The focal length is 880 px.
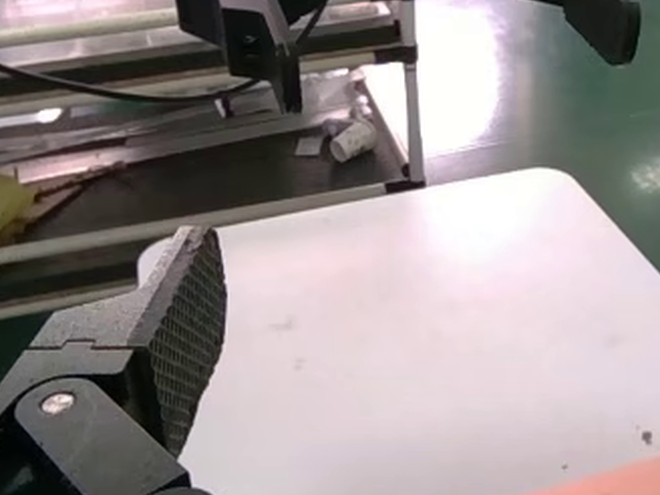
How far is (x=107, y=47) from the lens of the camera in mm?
1415

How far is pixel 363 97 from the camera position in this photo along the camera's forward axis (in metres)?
2.007

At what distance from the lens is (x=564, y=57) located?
321.1 cm

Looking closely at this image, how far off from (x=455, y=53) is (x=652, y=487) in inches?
120.57

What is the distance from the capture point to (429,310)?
961 mm

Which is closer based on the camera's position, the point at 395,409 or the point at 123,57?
the point at 395,409

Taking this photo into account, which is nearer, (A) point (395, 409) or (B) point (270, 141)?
(A) point (395, 409)

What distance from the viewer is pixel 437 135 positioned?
9.248 feet

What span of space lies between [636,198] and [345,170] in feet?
3.475

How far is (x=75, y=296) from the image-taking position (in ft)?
5.289

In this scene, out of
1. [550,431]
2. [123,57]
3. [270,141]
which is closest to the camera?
[550,431]

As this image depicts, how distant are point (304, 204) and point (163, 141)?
17.09 inches

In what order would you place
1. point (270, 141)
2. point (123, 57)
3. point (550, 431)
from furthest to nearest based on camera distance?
point (270, 141) > point (123, 57) > point (550, 431)

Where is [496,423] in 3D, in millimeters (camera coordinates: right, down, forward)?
(157, 165, 818)

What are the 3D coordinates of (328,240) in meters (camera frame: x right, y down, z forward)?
(0.003, -0.009, 1.094)

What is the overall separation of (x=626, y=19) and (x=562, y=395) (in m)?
0.629

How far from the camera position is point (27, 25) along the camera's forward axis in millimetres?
1502

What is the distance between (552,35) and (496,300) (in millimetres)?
2676

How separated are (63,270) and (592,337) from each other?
1.044 meters

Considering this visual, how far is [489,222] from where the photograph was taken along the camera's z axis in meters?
1.089

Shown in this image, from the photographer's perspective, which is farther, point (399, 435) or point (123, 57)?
point (123, 57)

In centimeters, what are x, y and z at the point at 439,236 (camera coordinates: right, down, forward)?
(13.7, -1.4, 107.4)

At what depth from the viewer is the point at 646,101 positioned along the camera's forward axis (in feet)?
9.435
